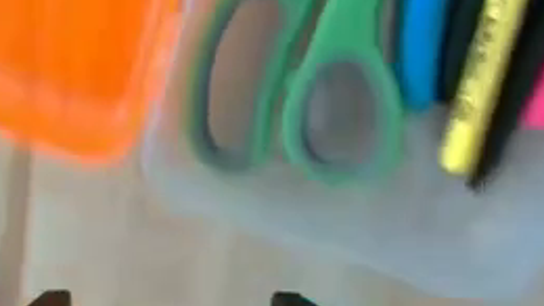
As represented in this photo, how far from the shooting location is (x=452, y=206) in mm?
256

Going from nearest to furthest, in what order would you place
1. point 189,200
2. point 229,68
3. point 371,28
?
1. point 371,28
2. point 229,68
3. point 189,200

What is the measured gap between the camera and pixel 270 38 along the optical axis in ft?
0.778

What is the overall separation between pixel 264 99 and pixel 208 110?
0.073ft

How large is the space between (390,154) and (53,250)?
14.3 cm

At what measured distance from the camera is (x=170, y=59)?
0.240m

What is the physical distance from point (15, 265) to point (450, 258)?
17.6 cm

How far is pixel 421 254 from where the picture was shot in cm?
26.4

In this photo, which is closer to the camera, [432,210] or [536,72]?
[536,72]

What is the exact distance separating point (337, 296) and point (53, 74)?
140 millimetres

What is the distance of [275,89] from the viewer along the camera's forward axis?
23.6cm

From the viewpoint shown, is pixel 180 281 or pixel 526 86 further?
pixel 180 281

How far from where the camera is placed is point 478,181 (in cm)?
24.9

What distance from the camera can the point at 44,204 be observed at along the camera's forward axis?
0.893ft

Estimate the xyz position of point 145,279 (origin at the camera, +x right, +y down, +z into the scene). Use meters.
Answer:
(-0.053, 0.053, 0.278)

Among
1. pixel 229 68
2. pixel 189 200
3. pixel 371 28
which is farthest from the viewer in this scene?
pixel 189 200

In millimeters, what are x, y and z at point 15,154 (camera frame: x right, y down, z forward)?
(-105, 0, 266)

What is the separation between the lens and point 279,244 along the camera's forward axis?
0.268 m

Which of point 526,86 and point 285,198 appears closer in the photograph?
point 526,86

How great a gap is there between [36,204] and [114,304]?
5.5 centimetres

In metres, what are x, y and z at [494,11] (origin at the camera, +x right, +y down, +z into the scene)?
(0.063, -0.041, 0.222)

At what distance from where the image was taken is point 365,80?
0.778ft

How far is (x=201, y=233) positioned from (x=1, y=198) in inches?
3.45
